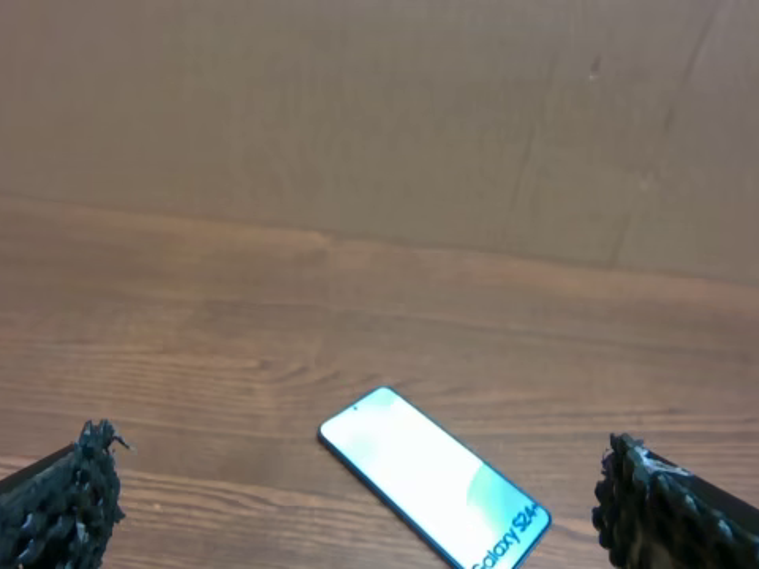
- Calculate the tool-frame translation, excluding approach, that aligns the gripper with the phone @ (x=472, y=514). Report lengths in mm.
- 68 mm to the right, 206 mm down.
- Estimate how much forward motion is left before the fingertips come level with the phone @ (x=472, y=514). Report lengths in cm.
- ~16.1 cm.
